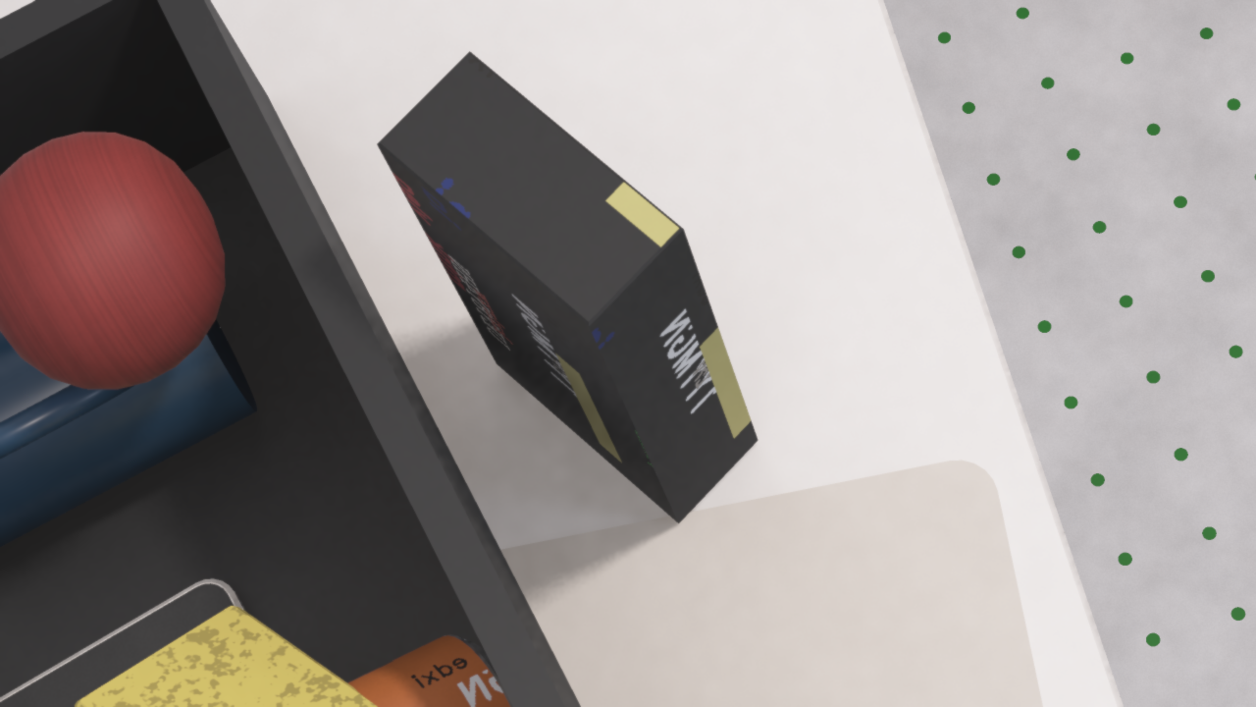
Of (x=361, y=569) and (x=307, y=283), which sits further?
(x=361, y=569)

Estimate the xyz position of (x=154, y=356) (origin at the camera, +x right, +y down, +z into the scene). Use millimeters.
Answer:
(-139, 1, 947)

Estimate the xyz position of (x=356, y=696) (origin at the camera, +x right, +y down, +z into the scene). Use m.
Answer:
(-0.079, 0.100, 0.940)

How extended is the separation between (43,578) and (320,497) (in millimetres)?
95

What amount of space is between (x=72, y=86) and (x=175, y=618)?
0.173m

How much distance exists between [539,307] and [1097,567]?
2.864 feet

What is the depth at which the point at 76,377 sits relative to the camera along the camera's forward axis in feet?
3.113

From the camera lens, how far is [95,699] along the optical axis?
0.942m

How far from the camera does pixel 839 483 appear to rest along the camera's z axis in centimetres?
102.9

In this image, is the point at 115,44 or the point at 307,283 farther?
the point at 115,44

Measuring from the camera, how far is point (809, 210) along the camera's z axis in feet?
3.494

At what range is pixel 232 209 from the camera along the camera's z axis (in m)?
1.093

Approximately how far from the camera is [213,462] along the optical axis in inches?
41.78

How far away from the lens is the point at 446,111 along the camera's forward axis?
0.898 meters

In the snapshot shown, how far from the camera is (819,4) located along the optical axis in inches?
42.96

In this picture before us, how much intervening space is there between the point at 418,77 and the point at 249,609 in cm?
19.5

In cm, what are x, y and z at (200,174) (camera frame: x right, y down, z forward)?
(-14.6, -6.1, 110.0)

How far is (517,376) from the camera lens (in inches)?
41.19

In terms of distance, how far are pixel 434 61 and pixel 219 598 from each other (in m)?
0.203

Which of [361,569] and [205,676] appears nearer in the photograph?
[205,676]

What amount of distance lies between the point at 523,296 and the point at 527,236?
35mm
